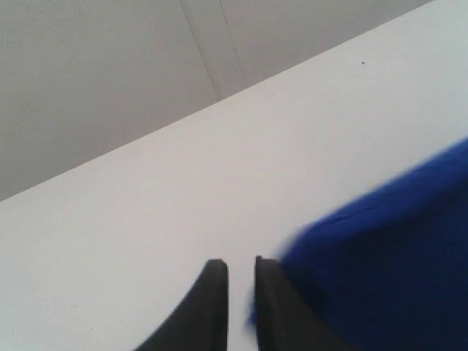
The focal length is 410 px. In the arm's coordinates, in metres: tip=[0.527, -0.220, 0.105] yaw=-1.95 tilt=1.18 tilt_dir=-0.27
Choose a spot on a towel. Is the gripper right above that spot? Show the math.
Towel: pixel (402, 272)
Where the gripper would land: below the image
Gap right in the image: about 0.060 m
Gap up in the image: about 0.044 m
Image right, in the arm's axes = (cos(yaw), sin(yaw)) = (cos(-1.95), sin(-1.95)) = (-0.370, -0.929)
Image up, in the arm's axes = (-sin(yaw), cos(yaw)) = (0.929, -0.370)
Move = gap right * image right + gap up * image up = 0.060 * (-0.370, -0.929) + 0.044 * (0.929, -0.370) = (0.019, -0.072) m
Target = tip + move = (0.527, -0.220) + (0.019, -0.072) = (0.546, -0.292) m
Distance to move = sqrt(0.019^2 + (-0.072)^2) = 0.074 m
Lined up (within 0.02 m)? 0.074 >= 0.02, so no
